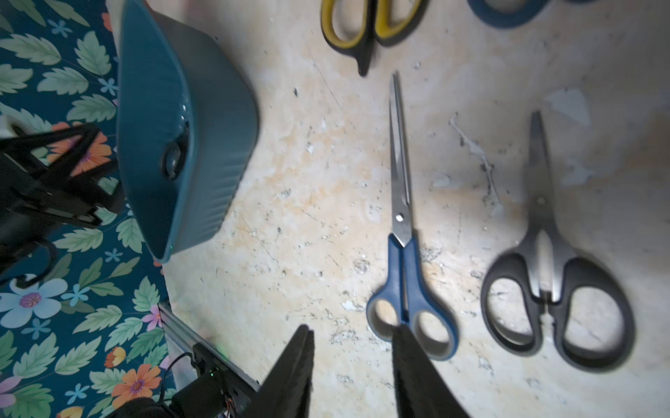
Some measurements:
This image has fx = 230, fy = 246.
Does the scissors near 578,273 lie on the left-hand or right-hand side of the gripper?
Right
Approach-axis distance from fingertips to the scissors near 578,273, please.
0.022 m
